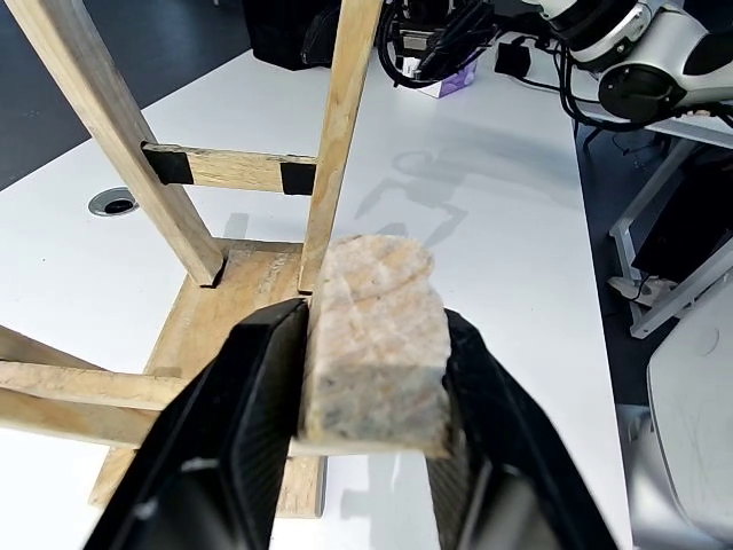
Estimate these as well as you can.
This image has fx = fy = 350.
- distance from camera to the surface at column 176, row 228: 252 millimeters.
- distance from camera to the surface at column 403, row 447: 68 millimeters.
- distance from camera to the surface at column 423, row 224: 433 millimeters.
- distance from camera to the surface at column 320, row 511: 232 millimeters.
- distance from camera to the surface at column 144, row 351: 297 millimeters.
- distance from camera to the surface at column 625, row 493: 261 millimeters.
